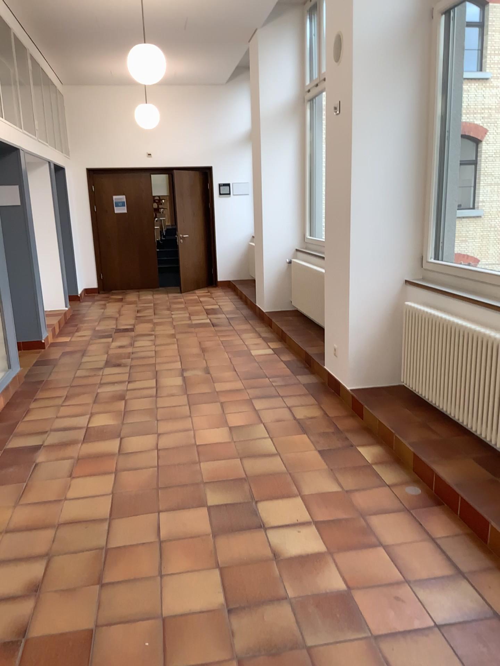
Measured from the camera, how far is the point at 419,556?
246cm

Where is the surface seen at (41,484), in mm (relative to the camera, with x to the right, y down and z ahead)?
(-1187, 907, 3172)

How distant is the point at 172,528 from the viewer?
8.89 ft

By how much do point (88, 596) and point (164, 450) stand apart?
136 centimetres

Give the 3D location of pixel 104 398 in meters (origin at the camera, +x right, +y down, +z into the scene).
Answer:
(-1.20, 0.60, 4.60)

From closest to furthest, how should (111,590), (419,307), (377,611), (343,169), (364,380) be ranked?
1. (377,611)
2. (111,590)
3. (419,307)
4. (343,169)
5. (364,380)

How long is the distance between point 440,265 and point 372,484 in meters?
1.77

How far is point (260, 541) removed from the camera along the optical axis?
259cm

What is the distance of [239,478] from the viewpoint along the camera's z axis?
3.18 metres

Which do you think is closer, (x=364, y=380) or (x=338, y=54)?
(x=338, y=54)

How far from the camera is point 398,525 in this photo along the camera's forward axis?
2697mm

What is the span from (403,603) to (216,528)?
0.94 m

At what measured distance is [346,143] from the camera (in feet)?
13.0

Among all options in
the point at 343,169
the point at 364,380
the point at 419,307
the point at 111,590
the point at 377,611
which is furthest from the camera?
the point at 364,380

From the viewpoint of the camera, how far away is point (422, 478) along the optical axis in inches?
120

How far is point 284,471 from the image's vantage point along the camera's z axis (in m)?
3.27

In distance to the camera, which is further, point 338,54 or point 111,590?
point 338,54

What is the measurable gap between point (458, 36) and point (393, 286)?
1747mm

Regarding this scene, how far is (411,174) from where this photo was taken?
3.97 m

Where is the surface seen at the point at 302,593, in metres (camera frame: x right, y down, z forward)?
(0.21, 1.08, 2.24)

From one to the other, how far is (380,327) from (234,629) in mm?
2603

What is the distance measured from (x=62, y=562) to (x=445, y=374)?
2.42m
